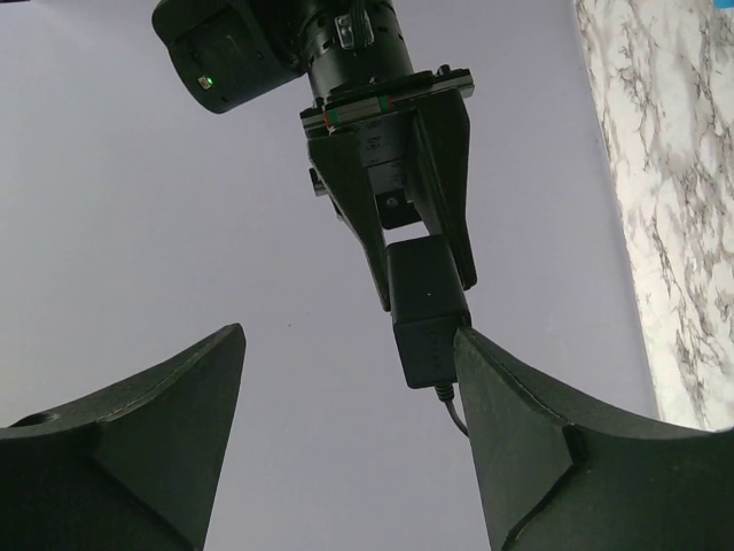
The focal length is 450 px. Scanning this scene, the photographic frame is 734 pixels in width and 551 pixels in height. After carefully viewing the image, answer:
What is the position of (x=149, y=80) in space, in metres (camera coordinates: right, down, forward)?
(-0.368, -0.333, 0.742)

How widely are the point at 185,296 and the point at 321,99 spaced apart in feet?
1.79

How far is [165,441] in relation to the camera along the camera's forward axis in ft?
0.30

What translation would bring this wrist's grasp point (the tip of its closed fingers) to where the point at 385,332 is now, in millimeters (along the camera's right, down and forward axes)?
(28, 55, 498)

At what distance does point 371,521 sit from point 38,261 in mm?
637

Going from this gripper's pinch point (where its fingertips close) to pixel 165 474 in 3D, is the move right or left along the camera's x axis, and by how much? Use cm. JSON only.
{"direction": "left", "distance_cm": 3.5}

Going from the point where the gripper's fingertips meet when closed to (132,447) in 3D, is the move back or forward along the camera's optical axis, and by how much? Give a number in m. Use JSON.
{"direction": "back", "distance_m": 0.070}

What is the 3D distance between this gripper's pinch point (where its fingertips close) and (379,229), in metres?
0.06

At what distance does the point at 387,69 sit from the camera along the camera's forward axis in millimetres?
222

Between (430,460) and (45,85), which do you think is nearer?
(430,460)

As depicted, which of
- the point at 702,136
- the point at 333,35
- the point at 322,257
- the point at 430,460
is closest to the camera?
the point at 333,35

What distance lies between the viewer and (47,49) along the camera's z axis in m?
0.76

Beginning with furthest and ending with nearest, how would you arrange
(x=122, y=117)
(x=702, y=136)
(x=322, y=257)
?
(x=122, y=117) → (x=322, y=257) → (x=702, y=136)

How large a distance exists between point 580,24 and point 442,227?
2.339 ft

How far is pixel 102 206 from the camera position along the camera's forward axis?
27.85 inches

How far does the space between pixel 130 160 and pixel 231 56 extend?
559 millimetres

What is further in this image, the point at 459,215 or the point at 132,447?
the point at 459,215

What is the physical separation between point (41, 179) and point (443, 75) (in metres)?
0.77

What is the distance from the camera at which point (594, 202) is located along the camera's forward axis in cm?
67.1

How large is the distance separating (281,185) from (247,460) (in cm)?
40.8

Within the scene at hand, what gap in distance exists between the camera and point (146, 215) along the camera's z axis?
70.2 centimetres

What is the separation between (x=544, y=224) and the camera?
2.194ft

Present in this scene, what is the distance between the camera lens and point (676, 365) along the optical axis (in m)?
0.55

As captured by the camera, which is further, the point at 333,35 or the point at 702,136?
the point at 702,136

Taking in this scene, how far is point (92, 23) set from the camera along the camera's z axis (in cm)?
76.3

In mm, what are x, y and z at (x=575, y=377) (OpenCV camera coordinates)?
(285, 134, 624)

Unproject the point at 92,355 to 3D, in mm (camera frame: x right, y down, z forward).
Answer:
(-418, 111, 669)
